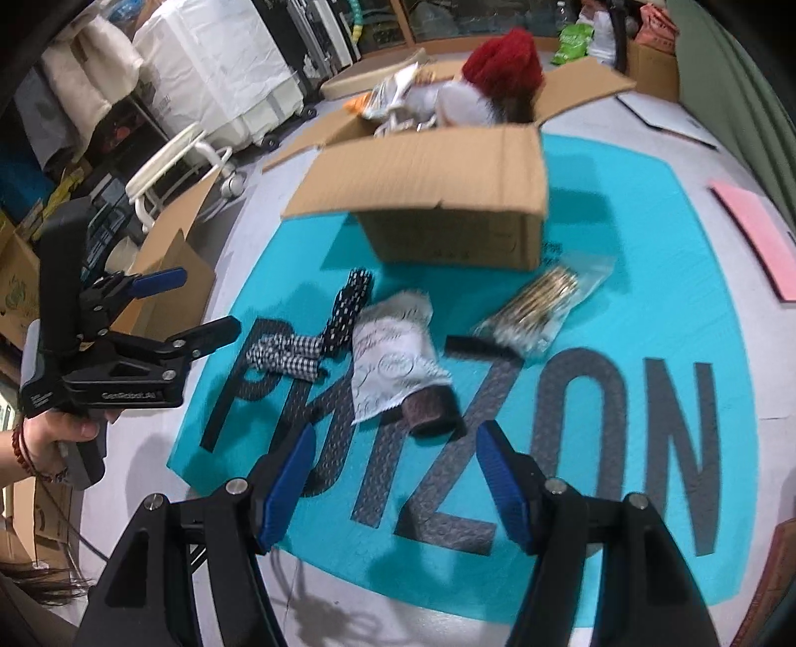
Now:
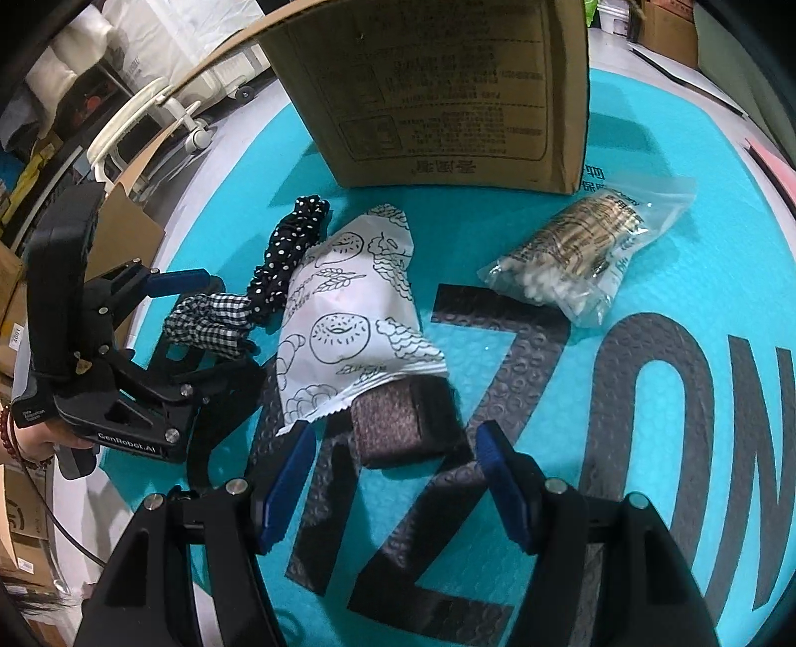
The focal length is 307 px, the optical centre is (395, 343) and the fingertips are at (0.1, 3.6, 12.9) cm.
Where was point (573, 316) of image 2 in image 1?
[524, 353]
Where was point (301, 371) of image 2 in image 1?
[371, 385]
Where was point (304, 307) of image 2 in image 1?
[373, 349]
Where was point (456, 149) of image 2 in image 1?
[459, 244]
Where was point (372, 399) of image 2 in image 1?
[412, 399]
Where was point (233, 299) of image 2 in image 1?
[309, 339]
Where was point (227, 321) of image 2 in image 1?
[305, 355]
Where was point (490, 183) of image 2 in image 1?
[480, 265]
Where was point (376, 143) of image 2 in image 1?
[405, 236]
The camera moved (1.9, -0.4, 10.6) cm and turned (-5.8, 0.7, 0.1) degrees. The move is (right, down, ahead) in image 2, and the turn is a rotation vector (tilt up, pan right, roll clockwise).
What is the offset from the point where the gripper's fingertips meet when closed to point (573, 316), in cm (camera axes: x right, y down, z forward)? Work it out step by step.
Match in image 1: (524, 353)
Lens distortion: too large to triangulate
Depth: about 12.1 cm
Right of the camera: about 8.0 cm
Down from the camera: about -1.2 cm
Offset = (right, down, depth) - fingertips = (8.0, -1.2, 12.1) - (0.1, 3.6, 12.9) = (7.9, -4.8, -0.8) cm
Is that point where the fingertips would close? no
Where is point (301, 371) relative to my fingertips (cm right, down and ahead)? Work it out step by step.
Match in image 1: (371, 385)
Lens distortion: small
Corrected for the turn = (371, 385) rotated by (5.8, -0.7, -0.1) degrees = (367, 354)
Disparity in x = 367 - 301 = 66 px
Pixels from centre = 367 - 395 = -28 px
Depth = (focal length * move right - pixels from centre * move ahead) / disparity = (307 * 1.9 - (-28) * 10.6) / 66 = (583.3 - (-296.8)) / 66 = 880.1 / 66 = 13.3 cm
Right of the camera = (x - centre x) * depth / focal length = (301 - 395) * 13.3 / 307 = -4.1 cm
Down from the camera = (y - centre y) * depth / focal length = (371 - 343) * 13.3 / 307 = 1.2 cm
Offset = (right, down, depth) - fingertips = (-4.1, 1.2, 13.3) - (0.1, 3.6, 12.9) = (-4.2, -2.4, 0.4) cm
Is that point where the fingertips would close? no
